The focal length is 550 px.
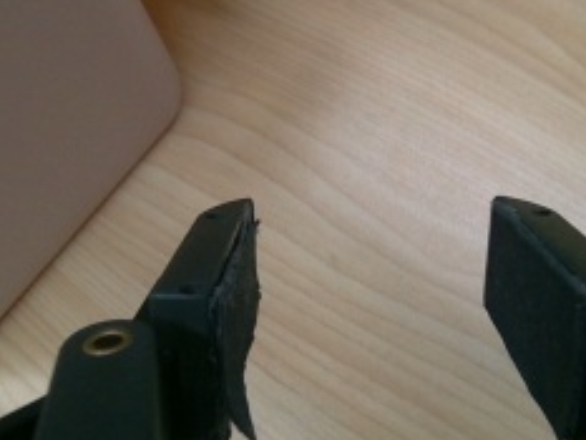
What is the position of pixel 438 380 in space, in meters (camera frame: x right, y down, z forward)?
(0.051, 0.056, 0.188)

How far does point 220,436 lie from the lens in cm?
7.5

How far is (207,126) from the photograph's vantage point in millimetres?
234

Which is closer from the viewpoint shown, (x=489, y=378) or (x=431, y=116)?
(x=489, y=378)

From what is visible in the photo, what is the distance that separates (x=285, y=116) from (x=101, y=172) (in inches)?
2.99

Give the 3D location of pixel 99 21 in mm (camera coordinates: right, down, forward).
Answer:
(-59, -61, 170)

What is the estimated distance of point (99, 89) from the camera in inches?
7.33

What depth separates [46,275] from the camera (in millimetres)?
221

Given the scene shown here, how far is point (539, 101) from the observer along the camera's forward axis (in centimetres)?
21.6

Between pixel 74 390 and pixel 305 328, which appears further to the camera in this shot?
pixel 305 328

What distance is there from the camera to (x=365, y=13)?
0.242 m

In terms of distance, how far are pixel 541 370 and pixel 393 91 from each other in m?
0.166

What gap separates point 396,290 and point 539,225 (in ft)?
0.384

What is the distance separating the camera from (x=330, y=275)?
0.674 feet

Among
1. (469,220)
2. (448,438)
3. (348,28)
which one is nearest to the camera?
(448,438)

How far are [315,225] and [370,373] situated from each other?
59 mm

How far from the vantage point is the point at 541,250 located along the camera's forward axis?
79mm

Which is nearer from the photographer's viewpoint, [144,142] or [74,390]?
[74,390]

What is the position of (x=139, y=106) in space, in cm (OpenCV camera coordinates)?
(-5.7, -4.3, 20.9)

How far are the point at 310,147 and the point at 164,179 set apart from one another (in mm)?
61

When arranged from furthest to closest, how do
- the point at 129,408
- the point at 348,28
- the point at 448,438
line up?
1. the point at 348,28
2. the point at 448,438
3. the point at 129,408

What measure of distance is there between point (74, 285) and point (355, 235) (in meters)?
0.111

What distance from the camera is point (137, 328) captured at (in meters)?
0.071
